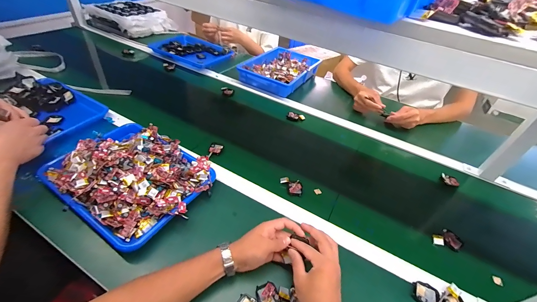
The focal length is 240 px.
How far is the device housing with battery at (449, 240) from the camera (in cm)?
55.7
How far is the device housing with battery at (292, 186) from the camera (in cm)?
62.4
